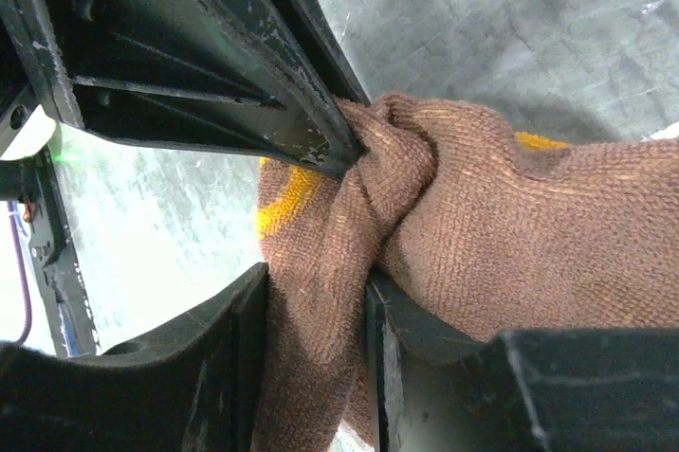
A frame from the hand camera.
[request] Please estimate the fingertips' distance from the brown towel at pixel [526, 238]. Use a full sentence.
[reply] Measured at the fingertips, my distance to the brown towel is 7.7cm.
